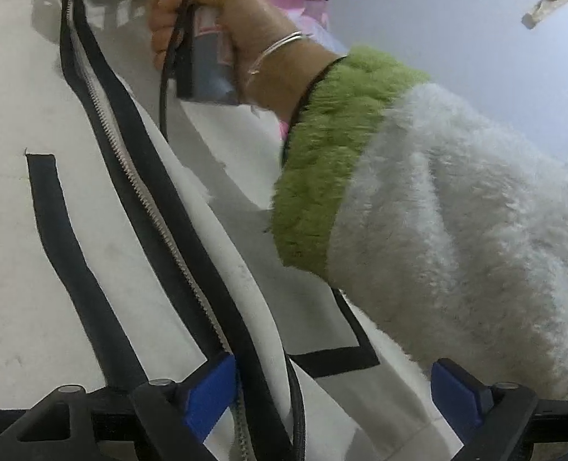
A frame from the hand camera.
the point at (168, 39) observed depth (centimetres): 26
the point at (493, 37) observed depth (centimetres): 144
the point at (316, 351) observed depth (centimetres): 24
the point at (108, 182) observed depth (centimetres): 21
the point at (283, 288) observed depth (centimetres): 26
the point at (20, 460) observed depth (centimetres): 6
